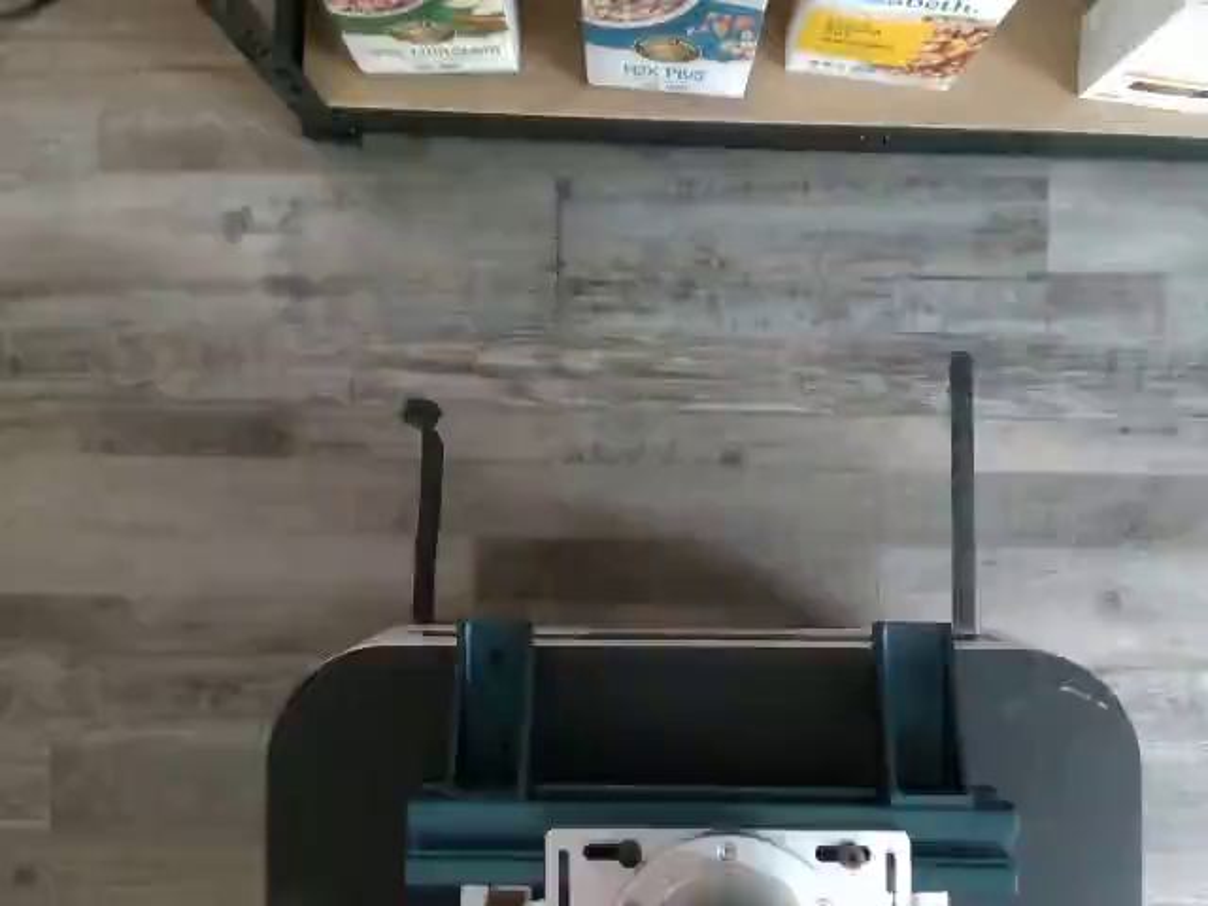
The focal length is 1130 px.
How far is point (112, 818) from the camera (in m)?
1.009
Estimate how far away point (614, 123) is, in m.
0.934
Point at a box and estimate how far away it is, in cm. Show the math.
Position in the image: (672, 48)
Edge pixels: (584, 49), (755, 49)
Span in the image = 755 - 584 = 171 px
Actual span ≈ 12.6 cm
Distance = focal length · actual span / span in the image = 1130 · 12.6 / 171 = 83.3 cm
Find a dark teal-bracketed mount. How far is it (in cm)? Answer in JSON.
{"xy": [706, 727], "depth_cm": 66.4}
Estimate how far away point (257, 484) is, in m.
1.004
